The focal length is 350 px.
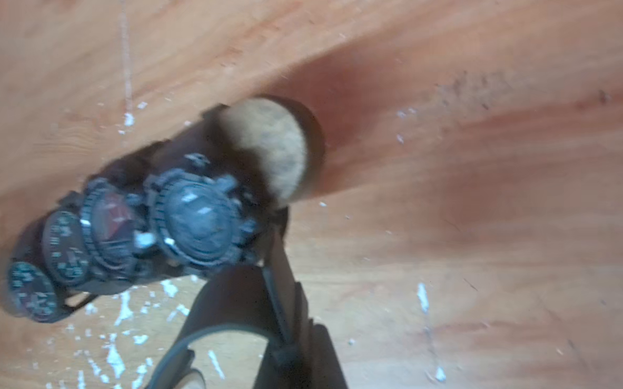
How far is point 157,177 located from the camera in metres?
0.15

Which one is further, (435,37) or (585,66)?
(435,37)

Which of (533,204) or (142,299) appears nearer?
(533,204)

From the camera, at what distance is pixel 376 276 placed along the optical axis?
0.21 metres

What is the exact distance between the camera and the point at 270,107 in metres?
0.15

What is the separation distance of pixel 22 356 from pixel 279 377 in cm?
43.0

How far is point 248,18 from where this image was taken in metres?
0.28

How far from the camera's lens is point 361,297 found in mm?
214

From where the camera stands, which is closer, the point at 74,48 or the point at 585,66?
the point at 585,66

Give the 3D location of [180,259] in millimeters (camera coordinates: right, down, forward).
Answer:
(-58, 26, 159)

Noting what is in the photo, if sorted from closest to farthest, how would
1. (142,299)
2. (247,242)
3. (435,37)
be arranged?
(247,242) < (435,37) < (142,299)

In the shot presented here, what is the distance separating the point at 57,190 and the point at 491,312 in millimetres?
423

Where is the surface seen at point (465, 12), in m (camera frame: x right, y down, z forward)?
(0.089, -0.099, 0.196)

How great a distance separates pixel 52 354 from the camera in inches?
13.83

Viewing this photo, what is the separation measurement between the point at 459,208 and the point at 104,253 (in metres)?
0.18

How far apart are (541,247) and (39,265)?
269mm

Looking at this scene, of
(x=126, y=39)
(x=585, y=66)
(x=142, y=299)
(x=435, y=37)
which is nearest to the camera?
(x=585, y=66)

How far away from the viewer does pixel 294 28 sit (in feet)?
0.83

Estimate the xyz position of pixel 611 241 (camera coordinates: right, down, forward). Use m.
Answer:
(0.131, 0.018, 0.162)

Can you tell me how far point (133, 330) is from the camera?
30.1 cm

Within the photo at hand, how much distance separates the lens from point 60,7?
438mm

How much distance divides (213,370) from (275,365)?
0.20m

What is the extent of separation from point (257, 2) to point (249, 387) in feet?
0.86
